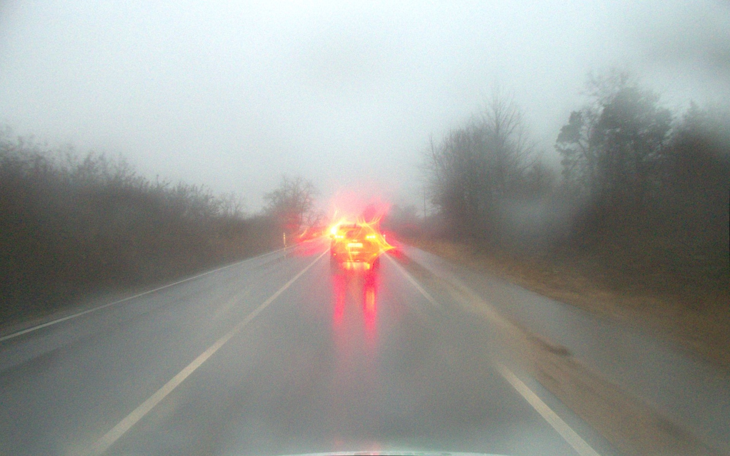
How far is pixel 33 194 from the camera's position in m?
19.1

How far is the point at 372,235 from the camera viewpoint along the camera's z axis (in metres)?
21.1

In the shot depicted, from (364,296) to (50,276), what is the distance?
967cm

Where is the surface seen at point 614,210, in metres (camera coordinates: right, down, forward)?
(12.83, -0.68, 32.29)

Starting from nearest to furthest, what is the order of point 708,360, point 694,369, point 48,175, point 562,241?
point 694,369 → point 708,360 → point 48,175 → point 562,241

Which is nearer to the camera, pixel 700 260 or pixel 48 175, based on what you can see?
pixel 700 260

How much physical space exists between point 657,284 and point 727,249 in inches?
79.7

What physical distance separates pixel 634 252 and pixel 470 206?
4227 cm

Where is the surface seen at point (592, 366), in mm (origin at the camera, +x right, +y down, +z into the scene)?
(2780, 1704, 7722)

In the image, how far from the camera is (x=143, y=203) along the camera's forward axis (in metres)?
35.9

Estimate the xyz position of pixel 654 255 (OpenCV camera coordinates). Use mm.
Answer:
(6525, 694, 14117)

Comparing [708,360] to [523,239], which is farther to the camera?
[523,239]

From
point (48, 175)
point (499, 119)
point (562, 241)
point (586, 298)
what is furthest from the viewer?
point (499, 119)

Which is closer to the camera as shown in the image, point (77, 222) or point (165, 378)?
point (165, 378)

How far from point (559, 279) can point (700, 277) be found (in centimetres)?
725

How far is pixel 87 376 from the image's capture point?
645 cm

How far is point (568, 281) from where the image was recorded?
61.9 ft

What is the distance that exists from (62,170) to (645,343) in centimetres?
1872

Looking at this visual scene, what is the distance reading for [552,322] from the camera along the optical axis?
11.1 m

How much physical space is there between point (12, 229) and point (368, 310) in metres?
10.9

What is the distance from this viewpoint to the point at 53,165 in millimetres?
20401

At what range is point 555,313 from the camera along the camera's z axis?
488 inches

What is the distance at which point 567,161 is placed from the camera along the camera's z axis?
110 feet
